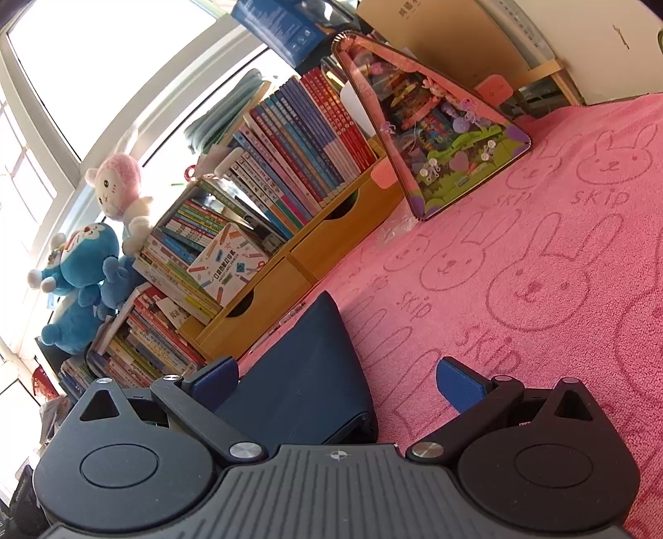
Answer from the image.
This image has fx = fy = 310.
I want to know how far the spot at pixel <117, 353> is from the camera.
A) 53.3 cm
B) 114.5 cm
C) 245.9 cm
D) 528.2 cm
A)
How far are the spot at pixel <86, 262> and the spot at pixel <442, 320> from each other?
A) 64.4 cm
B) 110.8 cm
A)
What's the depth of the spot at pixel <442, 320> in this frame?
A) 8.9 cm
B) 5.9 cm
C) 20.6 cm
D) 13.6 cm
C)
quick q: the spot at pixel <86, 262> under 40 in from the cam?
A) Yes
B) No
A)
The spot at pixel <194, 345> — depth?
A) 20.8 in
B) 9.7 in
A)
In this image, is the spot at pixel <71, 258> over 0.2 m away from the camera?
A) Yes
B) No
A)
